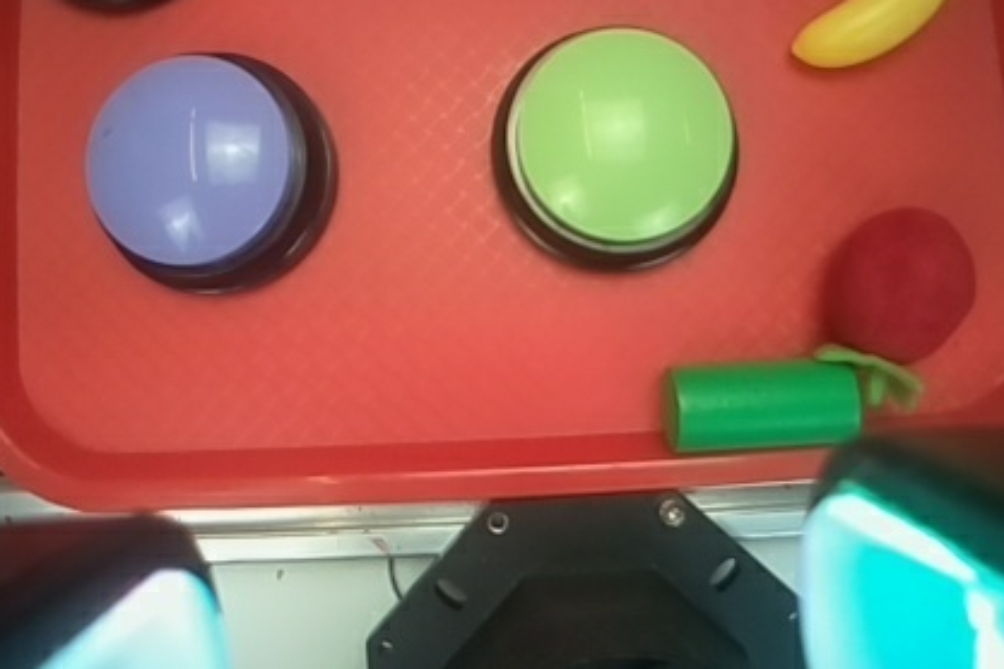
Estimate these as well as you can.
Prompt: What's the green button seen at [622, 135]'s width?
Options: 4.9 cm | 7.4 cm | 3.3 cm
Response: 7.4 cm

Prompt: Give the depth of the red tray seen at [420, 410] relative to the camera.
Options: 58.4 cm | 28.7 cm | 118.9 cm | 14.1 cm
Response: 28.7 cm

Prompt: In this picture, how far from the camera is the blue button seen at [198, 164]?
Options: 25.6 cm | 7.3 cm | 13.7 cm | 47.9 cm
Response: 25.6 cm

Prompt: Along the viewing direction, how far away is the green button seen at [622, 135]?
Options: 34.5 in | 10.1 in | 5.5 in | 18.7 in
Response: 10.1 in

